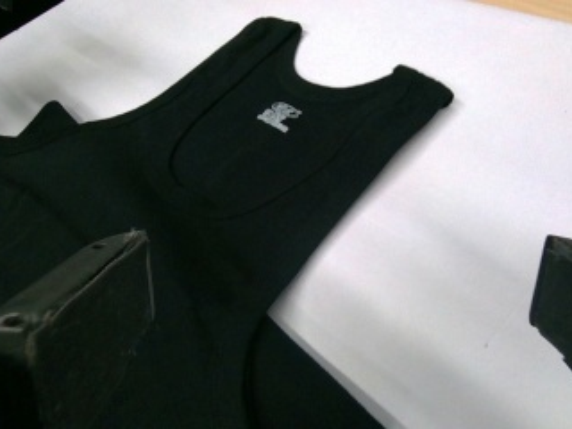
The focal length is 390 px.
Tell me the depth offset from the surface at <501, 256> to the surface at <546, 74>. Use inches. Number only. 2.3
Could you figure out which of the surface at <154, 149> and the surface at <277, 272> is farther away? surface at <154, 149>
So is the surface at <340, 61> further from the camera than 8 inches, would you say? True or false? True.
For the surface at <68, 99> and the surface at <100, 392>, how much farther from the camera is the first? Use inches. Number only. 12.0
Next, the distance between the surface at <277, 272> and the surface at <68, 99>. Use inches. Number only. 11.5
